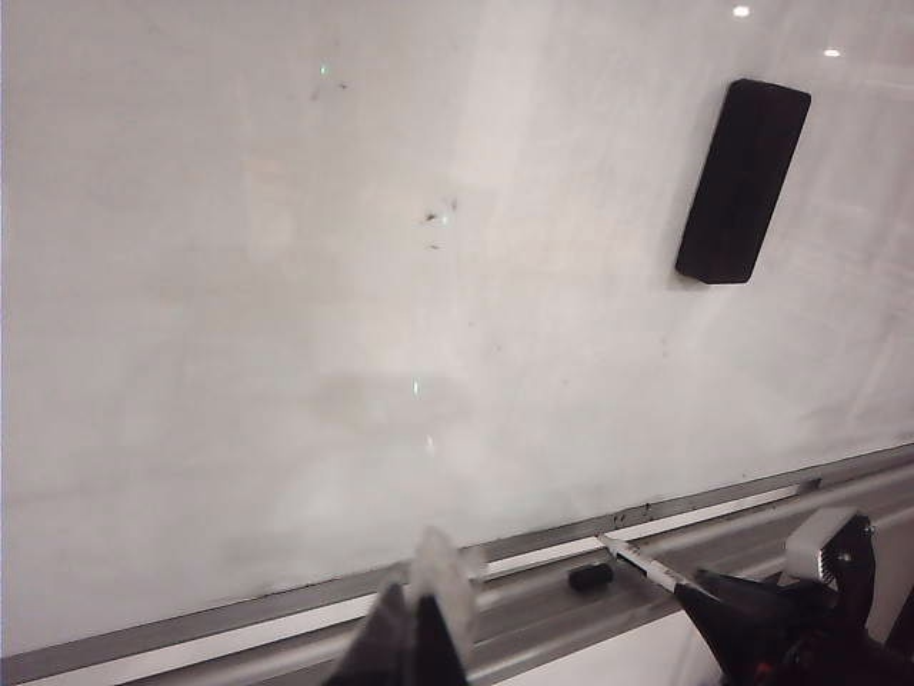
Query: For my lab report, what is the width of the black eraser?
Result: around 5.5 centimetres
Query: If I'm looking through this camera, how far away is the whiteboard tray?
Result: around 47.9 centimetres
